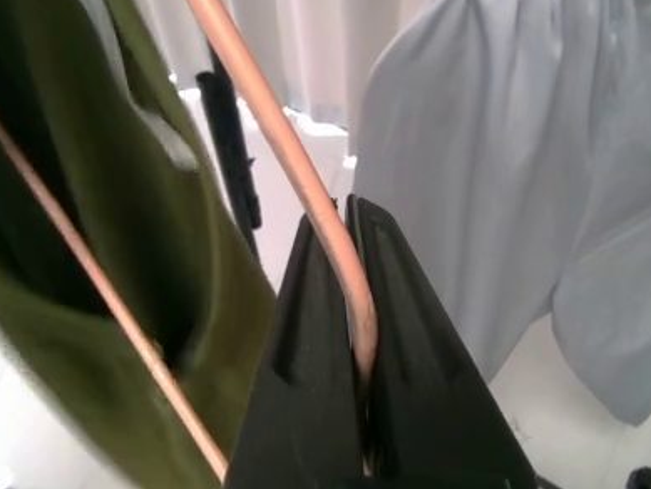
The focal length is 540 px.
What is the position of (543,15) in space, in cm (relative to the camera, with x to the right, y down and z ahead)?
(12.6, -13.3, 31.7)

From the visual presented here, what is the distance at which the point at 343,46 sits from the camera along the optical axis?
55.24 inches

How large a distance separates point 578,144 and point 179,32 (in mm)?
1620

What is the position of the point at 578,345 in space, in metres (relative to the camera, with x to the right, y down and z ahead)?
(0.310, 0.124, 0.683)

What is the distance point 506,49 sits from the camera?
32.9 centimetres

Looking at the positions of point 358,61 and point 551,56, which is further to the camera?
point 358,61

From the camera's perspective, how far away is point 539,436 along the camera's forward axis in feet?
3.590

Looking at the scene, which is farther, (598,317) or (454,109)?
(598,317)

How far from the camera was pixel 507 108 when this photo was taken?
360 millimetres

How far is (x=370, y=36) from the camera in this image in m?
1.374

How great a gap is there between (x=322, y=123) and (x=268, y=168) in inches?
9.25

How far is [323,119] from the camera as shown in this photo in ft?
5.661

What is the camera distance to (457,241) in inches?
17.14

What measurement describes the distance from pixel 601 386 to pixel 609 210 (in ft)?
1.102

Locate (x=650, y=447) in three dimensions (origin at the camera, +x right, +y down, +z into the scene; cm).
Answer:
(60.3, 37.8, 104.0)

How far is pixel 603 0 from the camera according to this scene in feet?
1.069

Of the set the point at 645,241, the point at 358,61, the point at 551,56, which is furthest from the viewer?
the point at 358,61

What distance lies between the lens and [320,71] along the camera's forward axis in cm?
157.0

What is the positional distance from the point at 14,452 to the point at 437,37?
1.224 metres

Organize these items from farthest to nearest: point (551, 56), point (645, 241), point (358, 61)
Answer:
point (358, 61) → point (645, 241) → point (551, 56)

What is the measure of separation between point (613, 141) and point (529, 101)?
0.338 ft

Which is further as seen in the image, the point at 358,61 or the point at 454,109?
the point at 358,61

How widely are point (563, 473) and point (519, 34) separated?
0.951m
